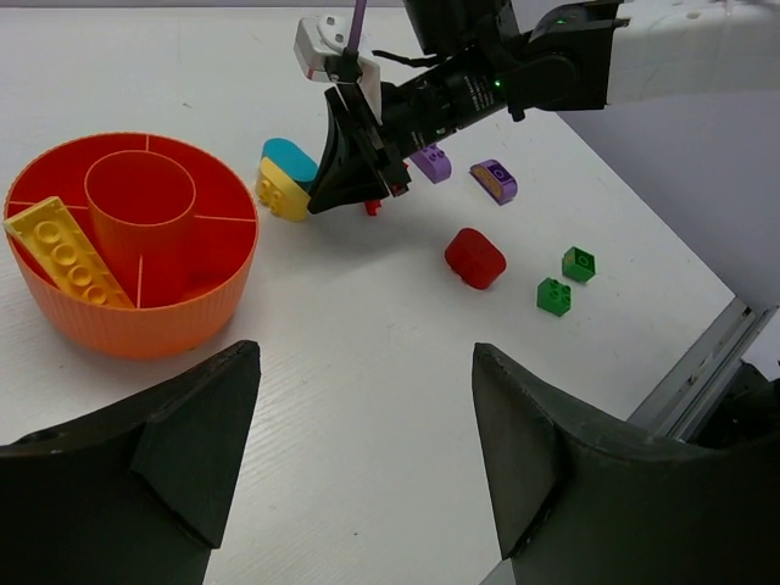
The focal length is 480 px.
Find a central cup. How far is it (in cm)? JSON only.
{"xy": [139, 189], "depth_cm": 31.6}
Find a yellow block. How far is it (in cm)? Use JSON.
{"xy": [280, 194], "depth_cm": 45.6}
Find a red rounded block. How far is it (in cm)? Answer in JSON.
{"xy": [472, 256], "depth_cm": 49.7}
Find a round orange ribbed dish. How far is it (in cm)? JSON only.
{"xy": [212, 255], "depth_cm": 35.1}
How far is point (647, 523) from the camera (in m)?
0.054
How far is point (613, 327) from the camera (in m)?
0.570
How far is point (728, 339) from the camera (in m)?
0.650
